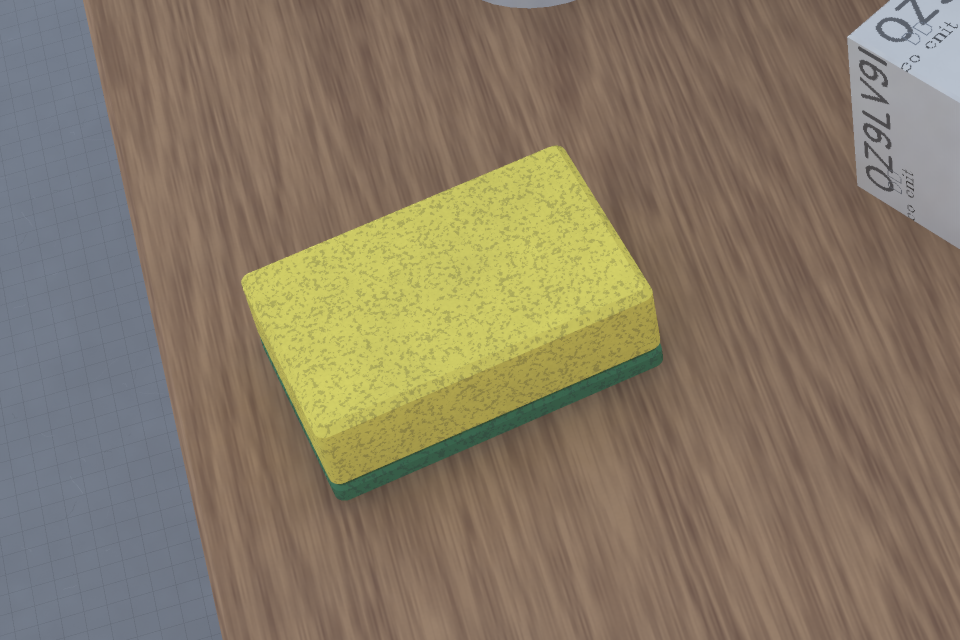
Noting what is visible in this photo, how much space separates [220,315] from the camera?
705 mm

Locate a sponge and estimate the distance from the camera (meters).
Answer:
[453,321], 0.655 meters

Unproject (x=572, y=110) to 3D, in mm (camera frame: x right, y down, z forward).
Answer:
(24, -55, 731)

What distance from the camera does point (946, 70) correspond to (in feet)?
2.12

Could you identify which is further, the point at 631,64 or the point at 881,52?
the point at 631,64

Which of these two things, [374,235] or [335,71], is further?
[335,71]

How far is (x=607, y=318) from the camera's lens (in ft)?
2.14

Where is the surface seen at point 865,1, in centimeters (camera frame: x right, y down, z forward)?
(10.3, -8.5, 73.9)

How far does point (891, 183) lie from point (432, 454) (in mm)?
133

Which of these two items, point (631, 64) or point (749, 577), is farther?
point (631, 64)

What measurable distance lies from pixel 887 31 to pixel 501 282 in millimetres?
109

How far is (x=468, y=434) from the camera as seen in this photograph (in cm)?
66.3

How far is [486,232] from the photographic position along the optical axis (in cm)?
67.1

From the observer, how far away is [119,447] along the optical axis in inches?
59.55

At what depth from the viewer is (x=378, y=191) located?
72.4 cm

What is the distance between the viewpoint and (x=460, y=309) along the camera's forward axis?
65.7 cm

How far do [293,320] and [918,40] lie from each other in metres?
0.16
